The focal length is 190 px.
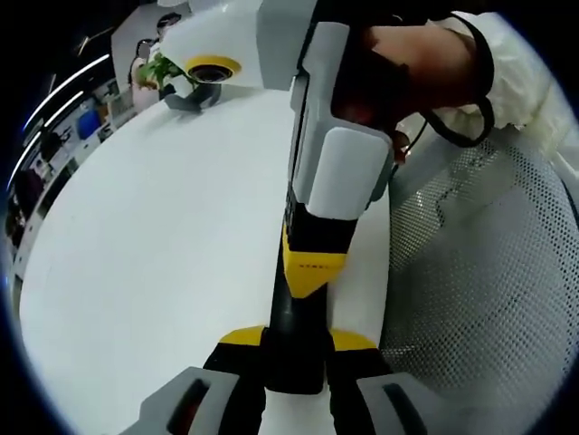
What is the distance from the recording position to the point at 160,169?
0.796ft

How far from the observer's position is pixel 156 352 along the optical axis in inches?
4.12

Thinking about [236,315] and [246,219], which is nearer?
[236,315]

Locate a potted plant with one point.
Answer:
(161,68)

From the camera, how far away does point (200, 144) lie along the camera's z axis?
277 mm

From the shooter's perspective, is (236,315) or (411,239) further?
(411,239)

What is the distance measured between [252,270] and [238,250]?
0.080 feet

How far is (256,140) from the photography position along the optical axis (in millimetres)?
273

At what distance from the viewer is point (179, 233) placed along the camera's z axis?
0.569 ft

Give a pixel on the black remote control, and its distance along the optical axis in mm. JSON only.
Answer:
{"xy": [294, 341], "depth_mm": 105}

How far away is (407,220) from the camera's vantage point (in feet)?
0.578

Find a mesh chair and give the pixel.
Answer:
(480,272)

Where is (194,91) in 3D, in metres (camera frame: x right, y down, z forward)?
(-0.308, -0.413, 0.389)

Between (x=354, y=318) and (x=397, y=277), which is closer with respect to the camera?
(x=354, y=318)

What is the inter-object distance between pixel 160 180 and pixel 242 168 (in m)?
0.136

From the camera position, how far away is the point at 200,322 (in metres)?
0.126

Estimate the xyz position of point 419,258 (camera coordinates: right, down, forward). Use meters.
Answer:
(0.109, 0.025, 0.148)

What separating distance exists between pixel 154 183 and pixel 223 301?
22.2 cm

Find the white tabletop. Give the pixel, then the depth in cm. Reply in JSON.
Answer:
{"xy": [162, 236], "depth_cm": 17.0}

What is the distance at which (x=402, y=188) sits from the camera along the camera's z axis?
0.650 feet

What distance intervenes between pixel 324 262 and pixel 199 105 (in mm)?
513
